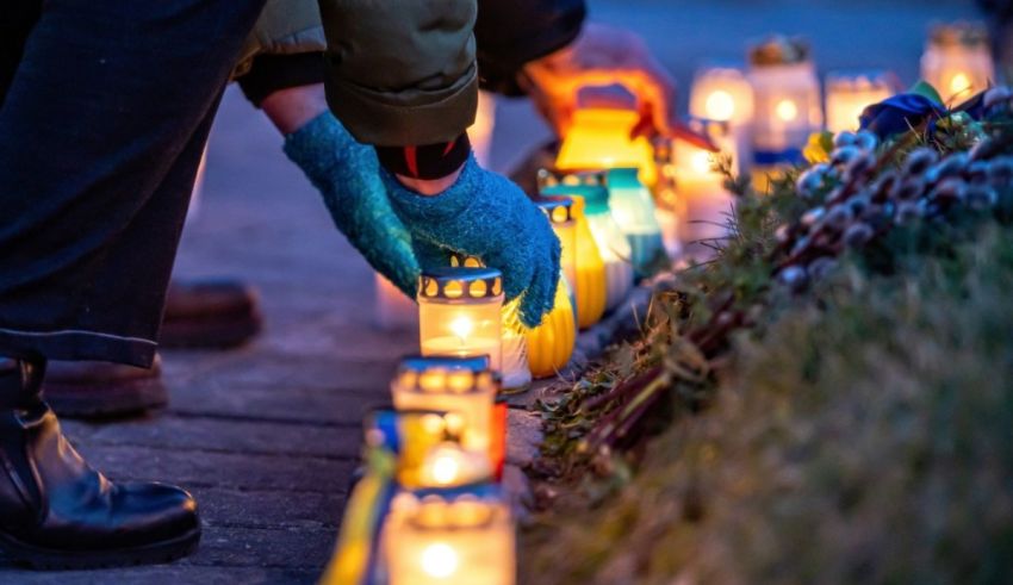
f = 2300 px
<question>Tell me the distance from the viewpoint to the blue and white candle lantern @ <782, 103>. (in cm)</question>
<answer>About 284.9 cm</answer>
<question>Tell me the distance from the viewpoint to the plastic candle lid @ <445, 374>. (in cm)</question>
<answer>About 146.8 cm</answer>
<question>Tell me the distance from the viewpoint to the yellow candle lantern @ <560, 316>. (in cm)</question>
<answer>About 183.7 cm</answer>
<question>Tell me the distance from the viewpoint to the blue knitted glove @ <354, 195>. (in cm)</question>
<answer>About 191.3 cm</answer>
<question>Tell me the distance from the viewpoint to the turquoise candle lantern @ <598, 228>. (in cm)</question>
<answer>About 203.1 cm</answer>
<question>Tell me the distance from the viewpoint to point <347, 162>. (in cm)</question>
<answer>About 191.1 cm</answer>
